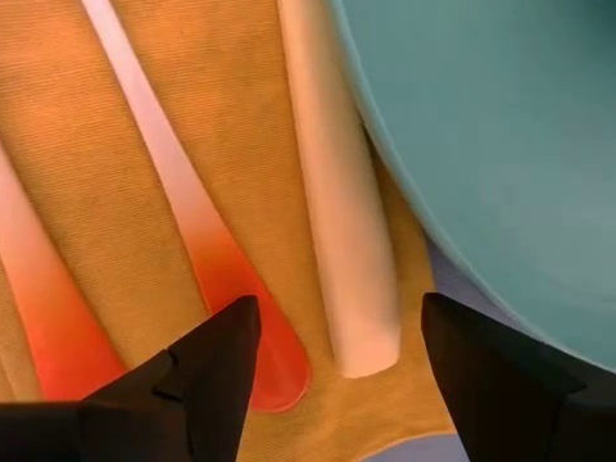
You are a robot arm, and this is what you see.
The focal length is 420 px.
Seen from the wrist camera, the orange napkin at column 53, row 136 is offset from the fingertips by 6.5 cm to the left.
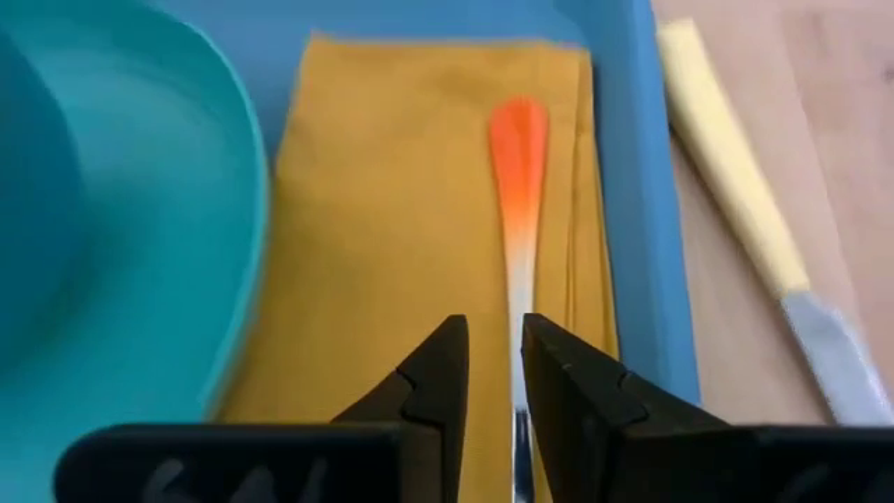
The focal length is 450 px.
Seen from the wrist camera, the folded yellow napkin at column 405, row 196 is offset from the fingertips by 2.6 cm to the left.
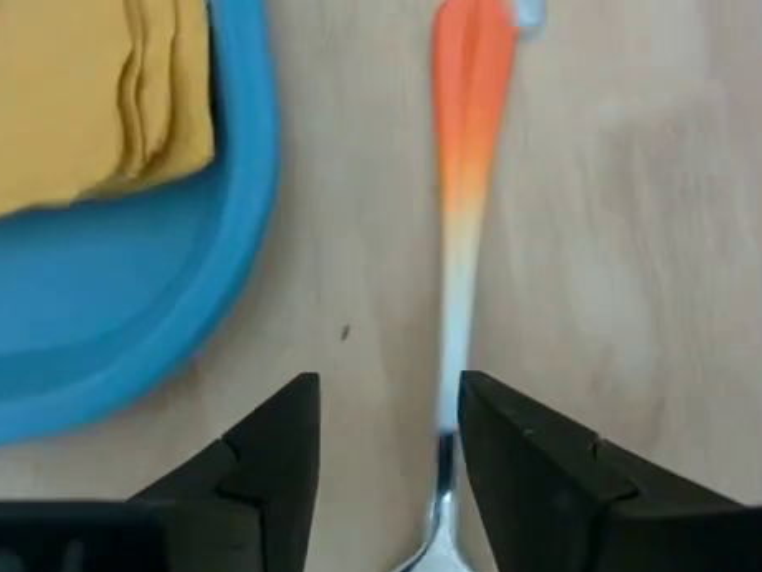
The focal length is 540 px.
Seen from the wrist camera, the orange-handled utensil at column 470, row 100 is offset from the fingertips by 2.4 cm to the right.
